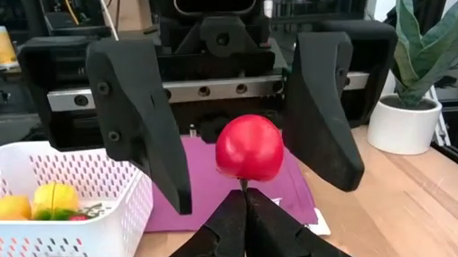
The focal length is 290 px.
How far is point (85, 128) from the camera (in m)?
0.15
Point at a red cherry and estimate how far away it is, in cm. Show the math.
Pixel: (249, 142)
Opposite edges: (249, 114), (249, 179)
Apparent size = 179 - 114 = 65 px
Physical size ≈ 2.3 cm
Distance = focal length × physical size / apparent size = 290 × 2.3 / 65 = 10.3 cm
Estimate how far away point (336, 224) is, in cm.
32.4
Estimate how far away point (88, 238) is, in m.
0.22
